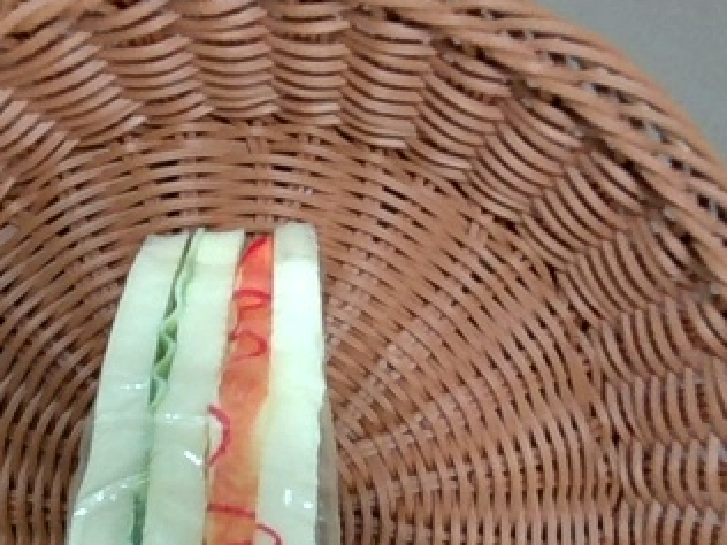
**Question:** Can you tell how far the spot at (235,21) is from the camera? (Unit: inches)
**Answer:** 8.6 inches

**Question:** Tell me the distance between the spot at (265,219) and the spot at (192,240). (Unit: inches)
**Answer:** 1.1 inches

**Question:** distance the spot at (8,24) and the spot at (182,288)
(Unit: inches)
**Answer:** 2.8 inches

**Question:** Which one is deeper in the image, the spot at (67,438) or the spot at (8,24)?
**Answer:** the spot at (67,438)

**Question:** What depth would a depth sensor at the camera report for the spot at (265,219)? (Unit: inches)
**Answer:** 9.7 inches

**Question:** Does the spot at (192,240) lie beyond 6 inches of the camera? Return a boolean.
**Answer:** true

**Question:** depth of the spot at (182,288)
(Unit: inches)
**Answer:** 8.2 inches

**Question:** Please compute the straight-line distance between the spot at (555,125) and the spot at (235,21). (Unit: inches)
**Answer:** 3.2 inches

